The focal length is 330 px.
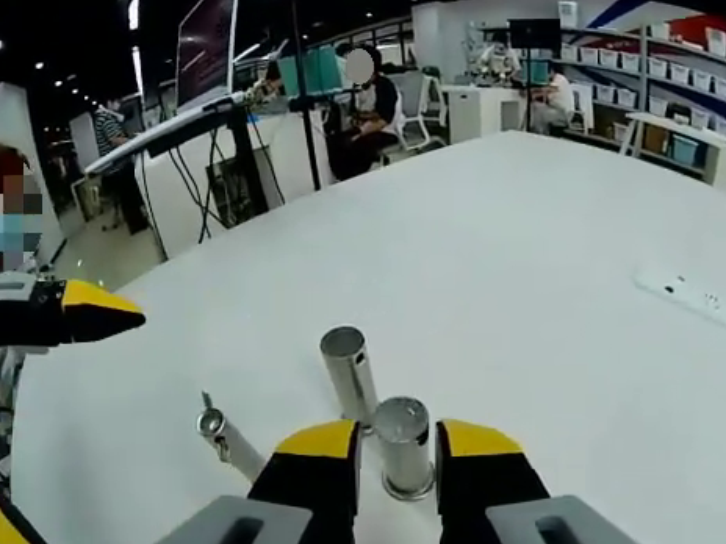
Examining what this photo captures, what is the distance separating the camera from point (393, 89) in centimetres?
199.3

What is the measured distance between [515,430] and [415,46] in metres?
6.14

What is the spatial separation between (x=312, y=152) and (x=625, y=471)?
1.77 m

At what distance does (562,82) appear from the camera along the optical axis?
9.195ft

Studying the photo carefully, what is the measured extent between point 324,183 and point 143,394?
1.96m

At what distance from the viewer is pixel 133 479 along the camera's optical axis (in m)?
0.14

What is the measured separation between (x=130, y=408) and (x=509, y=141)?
33.11 inches

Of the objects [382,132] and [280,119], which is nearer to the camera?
[280,119]

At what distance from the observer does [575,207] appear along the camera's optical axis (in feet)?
1.19

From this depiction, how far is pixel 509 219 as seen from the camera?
0.35m

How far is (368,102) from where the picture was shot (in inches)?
78.99

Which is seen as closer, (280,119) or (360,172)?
(280,119)

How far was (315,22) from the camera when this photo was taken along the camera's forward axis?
4.603 ft

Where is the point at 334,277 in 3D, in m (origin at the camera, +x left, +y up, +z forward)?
(0.026, -0.005, 0.296)

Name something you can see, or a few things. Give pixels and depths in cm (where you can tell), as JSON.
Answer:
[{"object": "cotter pin", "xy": [207, 402]}, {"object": "table", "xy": [532, 269], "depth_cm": 26.6}]

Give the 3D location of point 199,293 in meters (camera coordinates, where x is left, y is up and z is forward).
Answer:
(0.164, -0.021, 0.304)

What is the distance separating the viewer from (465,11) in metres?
3.96

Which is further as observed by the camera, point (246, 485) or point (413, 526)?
point (246, 485)
